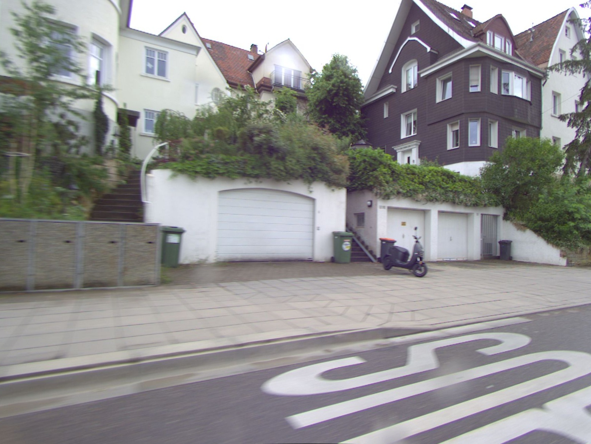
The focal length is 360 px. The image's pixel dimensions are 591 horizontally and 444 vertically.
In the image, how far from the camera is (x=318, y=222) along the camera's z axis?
12871 mm

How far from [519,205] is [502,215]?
3.01ft

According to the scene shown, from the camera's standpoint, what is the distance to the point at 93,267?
23.0 ft

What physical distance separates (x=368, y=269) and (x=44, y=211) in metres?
8.12

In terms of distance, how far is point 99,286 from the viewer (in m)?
7.02

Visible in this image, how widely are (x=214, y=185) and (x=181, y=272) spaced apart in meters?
3.27

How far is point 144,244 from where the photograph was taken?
739cm

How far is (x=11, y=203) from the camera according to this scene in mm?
7419

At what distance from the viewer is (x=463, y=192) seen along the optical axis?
53.4 feet

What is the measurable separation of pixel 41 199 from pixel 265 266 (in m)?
5.42

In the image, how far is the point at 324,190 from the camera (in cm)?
1301

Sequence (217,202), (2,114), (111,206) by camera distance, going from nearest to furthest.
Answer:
(2,114) < (111,206) < (217,202)

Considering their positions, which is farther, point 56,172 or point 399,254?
point 399,254

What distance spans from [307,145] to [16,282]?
8.50 meters

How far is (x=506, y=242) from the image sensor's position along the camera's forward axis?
672 inches

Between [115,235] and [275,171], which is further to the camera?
[275,171]

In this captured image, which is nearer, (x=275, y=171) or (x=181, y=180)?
(x=181, y=180)

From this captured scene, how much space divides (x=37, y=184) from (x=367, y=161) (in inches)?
418

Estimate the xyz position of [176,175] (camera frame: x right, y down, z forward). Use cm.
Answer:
(-341, -127, 1068)

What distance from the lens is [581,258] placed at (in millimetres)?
15692

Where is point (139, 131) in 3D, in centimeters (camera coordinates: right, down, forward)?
(-771, -429, 1848)

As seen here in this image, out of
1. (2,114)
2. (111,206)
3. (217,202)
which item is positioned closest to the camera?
(2,114)

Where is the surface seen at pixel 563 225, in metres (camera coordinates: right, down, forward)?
(11.52, 0.14, 15.08)
